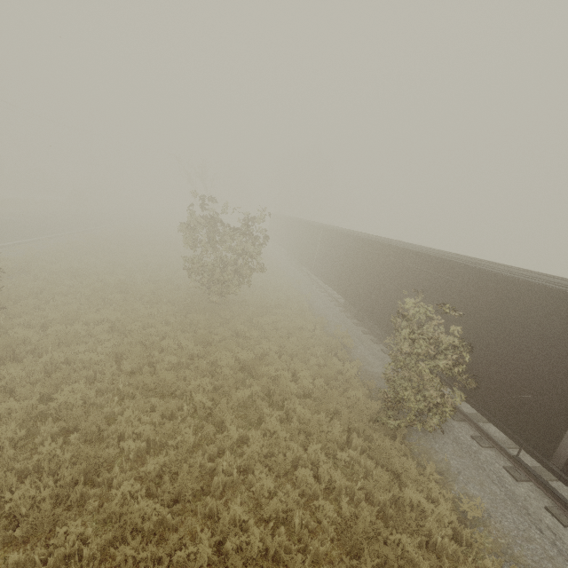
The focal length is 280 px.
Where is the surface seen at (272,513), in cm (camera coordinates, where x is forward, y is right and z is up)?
(552, -22, -446)

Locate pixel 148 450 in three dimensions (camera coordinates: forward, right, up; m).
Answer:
(6.43, -3.06, -3.77)

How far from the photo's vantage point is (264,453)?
21.4 feet

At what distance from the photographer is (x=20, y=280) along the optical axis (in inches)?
510

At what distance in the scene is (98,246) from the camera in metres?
22.5

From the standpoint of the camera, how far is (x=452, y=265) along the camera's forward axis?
9328 millimetres

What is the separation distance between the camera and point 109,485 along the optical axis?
5.51m

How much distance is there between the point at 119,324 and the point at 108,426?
504cm

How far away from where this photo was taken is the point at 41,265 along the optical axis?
1428 cm

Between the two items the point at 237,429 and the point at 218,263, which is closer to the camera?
the point at 237,429

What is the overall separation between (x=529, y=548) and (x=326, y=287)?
1874 centimetres

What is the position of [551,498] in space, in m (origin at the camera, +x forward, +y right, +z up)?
(6.66, 6.28, -5.03)

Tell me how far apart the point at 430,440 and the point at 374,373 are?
3.40 m

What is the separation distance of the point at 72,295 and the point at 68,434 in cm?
805

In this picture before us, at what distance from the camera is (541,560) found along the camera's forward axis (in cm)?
541

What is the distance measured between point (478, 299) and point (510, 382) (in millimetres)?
2328

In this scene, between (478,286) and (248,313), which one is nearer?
(478,286)

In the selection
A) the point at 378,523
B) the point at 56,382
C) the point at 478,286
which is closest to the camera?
the point at 378,523

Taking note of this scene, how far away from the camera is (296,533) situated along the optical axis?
17.6 ft

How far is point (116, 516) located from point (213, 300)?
9.20 m

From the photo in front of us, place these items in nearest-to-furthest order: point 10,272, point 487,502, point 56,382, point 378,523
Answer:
point 378,523
point 487,502
point 56,382
point 10,272

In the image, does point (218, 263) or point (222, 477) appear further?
point (218, 263)

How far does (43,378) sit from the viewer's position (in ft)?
25.5
